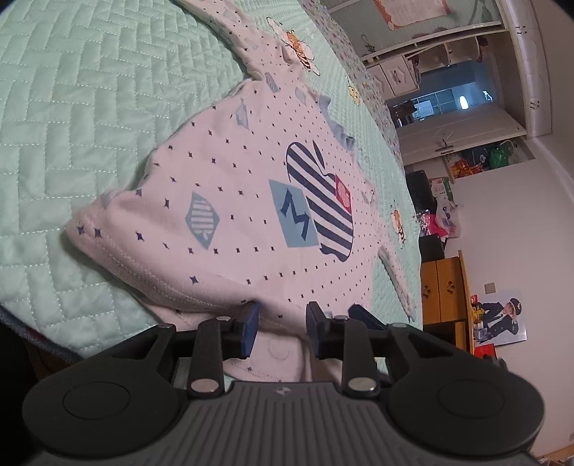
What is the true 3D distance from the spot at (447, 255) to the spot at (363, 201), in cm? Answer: 190.7
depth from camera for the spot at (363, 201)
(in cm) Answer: 47.9
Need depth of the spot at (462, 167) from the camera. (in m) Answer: 2.299
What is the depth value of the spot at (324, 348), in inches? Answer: 4.1
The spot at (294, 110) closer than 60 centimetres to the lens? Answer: Yes
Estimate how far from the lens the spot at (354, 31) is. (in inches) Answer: 67.4
